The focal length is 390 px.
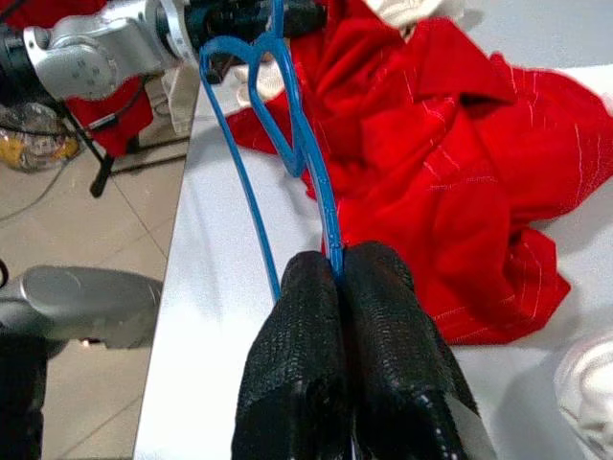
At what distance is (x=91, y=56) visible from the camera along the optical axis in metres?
0.31

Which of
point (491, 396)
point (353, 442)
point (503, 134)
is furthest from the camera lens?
point (503, 134)

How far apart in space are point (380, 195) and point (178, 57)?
209 mm

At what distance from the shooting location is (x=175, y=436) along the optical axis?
0.22 m

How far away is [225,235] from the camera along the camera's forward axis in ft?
1.02

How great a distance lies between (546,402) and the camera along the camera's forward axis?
192mm

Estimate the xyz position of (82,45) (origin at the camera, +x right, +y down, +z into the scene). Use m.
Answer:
(-0.176, -0.142, 0.307)

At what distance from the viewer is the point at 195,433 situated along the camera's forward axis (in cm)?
21.5

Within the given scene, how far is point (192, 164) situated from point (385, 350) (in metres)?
0.36

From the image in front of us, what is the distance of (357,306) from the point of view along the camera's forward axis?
2.85 inches

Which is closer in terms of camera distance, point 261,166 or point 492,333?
point 492,333

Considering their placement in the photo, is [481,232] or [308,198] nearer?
[481,232]

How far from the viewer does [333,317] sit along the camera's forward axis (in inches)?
2.66

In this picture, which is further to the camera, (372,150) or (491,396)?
(372,150)

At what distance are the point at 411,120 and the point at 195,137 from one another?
9.71 inches

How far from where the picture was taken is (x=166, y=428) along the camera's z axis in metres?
0.22

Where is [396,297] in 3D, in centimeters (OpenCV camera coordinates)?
(1.6, 1.3, 7.0)

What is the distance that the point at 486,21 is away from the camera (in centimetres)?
47.2

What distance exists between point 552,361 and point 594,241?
9.4 cm

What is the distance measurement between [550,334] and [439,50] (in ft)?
0.67

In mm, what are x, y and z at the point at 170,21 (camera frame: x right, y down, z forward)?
(-104, -157, 298)

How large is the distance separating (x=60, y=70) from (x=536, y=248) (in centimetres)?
36.8

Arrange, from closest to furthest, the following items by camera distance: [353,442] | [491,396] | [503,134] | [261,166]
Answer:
[353,442] < [491,396] < [503,134] < [261,166]
